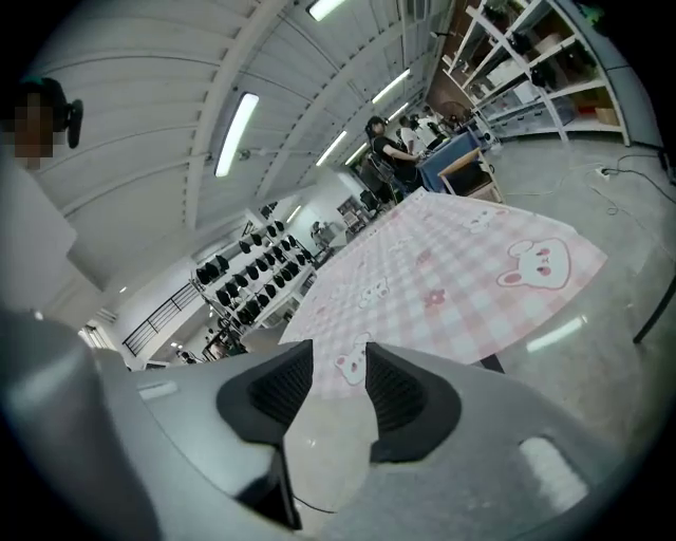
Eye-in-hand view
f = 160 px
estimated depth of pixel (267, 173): 3.18 m
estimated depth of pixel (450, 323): 0.16 m
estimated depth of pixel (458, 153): 1.06 m
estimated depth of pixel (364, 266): 0.52 m
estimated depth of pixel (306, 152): 3.58 m
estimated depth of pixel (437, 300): 0.21 m
